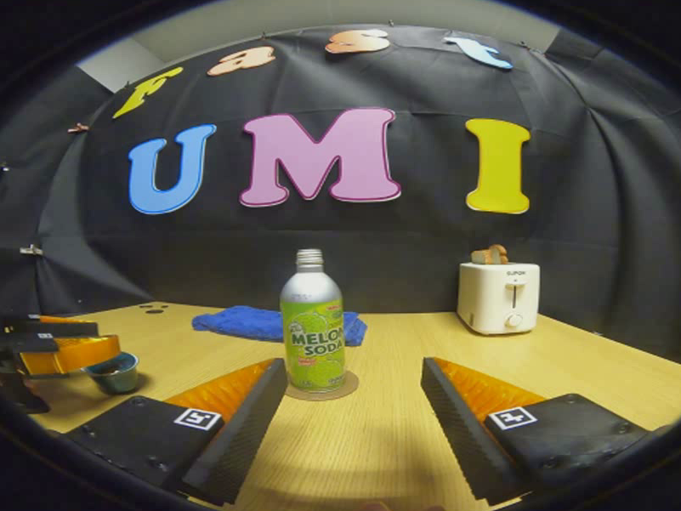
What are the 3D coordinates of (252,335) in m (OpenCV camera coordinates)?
(-0.155, 0.154, 0.410)

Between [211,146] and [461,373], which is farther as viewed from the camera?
[211,146]

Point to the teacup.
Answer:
(115, 371)

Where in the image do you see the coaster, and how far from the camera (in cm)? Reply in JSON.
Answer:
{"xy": [321, 390], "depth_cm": 23.6}

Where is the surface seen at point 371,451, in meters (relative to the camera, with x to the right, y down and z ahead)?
(0.022, 0.169, 0.139)

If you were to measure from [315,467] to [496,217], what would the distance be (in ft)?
2.024

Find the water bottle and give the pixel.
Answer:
(312, 317)

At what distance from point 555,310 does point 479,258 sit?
367 millimetres

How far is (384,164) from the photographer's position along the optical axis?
51.9 cm

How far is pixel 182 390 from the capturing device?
20.7cm

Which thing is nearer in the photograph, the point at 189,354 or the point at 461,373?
the point at 461,373

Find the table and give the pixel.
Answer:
(599, 377)

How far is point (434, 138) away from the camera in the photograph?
1.629ft

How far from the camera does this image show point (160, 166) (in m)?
0.551

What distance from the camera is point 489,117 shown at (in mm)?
463

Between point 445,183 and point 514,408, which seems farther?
point 445,183

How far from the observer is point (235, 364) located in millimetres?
306

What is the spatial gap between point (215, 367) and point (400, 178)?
20.61 inches

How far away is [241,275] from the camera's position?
23.48 inches

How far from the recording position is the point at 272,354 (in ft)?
1.145

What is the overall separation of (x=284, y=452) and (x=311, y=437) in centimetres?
3.2

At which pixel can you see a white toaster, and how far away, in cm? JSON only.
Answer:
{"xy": [498, 297], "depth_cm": 36.7}
